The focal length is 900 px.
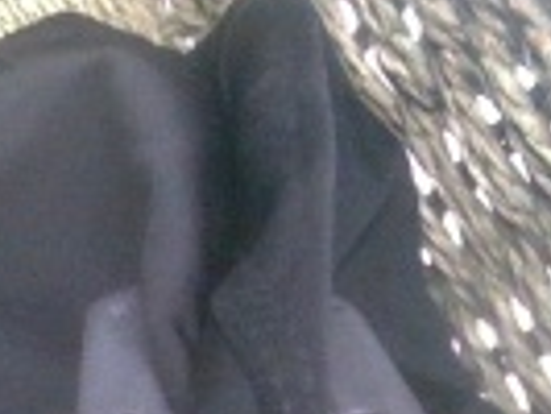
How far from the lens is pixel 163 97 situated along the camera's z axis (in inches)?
4.74

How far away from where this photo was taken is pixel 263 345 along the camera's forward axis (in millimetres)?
89

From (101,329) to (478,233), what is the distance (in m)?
0.059

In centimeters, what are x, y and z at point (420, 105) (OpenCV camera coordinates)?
(2.0, -1.4, 13.7)

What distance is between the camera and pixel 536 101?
125 millimetres

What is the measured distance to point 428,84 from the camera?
0.473 feet

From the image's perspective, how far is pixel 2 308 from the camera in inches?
4.32

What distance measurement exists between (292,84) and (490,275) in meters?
0.042

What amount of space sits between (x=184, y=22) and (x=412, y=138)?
8.7 centimetres

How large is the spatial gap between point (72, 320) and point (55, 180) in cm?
2.0

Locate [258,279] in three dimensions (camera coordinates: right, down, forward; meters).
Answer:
(-0.002, 0.008, 0.094)

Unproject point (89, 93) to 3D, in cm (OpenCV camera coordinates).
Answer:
(-2.6, -1.5, 12.2)

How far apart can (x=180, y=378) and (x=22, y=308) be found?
0.100 feet

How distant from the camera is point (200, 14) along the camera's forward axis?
20.6 cm

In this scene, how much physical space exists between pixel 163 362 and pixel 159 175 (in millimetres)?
28

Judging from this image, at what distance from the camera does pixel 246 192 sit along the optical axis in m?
0.108

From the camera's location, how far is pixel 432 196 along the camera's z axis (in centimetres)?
14.2

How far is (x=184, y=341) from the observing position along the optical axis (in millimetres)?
93
